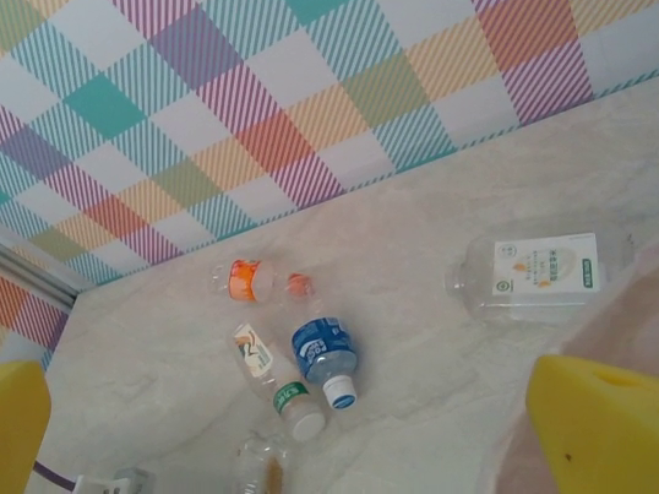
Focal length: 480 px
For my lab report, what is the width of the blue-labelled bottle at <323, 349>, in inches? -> 2.6 inches
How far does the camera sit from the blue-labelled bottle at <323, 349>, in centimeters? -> 51.1 centimeters
